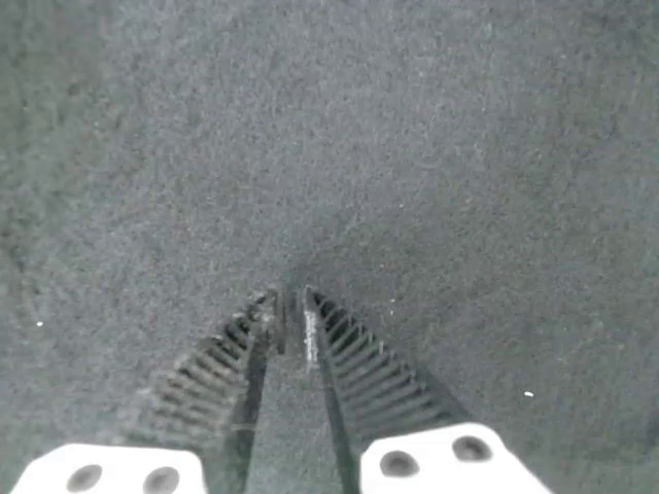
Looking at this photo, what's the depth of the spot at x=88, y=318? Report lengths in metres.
Estimated at 0.130 m.

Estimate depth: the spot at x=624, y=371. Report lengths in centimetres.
Estimated at 13.9 cm.

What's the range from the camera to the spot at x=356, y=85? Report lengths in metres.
The camera is 0.121 m from the spot at x=356, y=85.

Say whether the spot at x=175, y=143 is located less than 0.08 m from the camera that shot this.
nope

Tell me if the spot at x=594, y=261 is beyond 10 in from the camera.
nope

